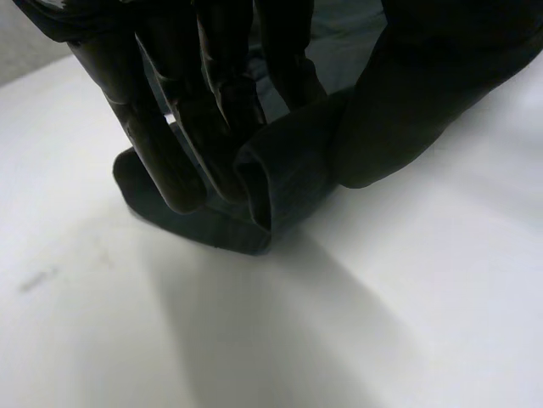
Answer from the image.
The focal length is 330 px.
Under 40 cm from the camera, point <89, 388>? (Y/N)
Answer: Y
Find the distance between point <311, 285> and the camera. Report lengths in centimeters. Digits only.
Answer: 19
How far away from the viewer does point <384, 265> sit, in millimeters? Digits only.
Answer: 188
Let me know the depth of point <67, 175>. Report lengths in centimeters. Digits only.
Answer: 32
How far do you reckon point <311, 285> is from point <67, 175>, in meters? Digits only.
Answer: 0.27
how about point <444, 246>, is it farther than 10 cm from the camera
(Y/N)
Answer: Y
